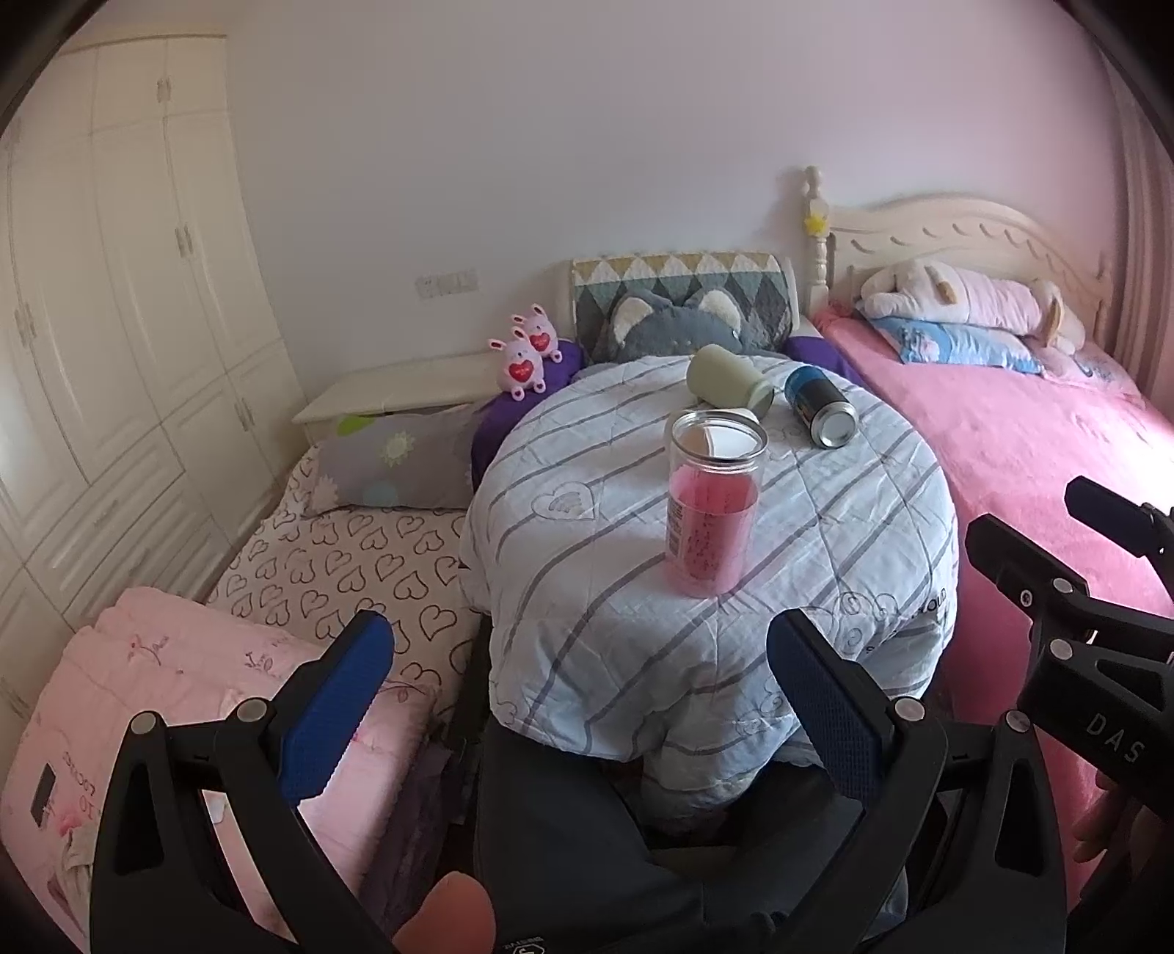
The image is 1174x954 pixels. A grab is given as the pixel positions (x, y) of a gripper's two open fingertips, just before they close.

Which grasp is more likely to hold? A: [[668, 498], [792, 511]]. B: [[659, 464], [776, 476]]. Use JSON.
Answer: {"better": "B", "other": "slips"}

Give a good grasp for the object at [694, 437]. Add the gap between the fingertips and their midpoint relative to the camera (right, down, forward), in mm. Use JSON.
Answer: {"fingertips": [[657, 468], [779, 474]], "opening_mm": 88, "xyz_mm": [98, -9, 308]}

